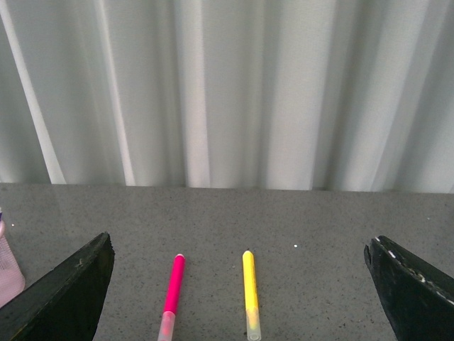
<question>If the photo is flipped horizontally, on which side of the yellow marker near (252, 315) would the pink pen near (175, 280) appear: right or left?</question>
<answer>Right</answer>
<question>With a horizontal ruler's zero at the left edge of the photo, which has the larger reading, the yellow marker near (252, 315) or the pink pen near (175, 280)?</question>
<answer>The yellow marker</answer>
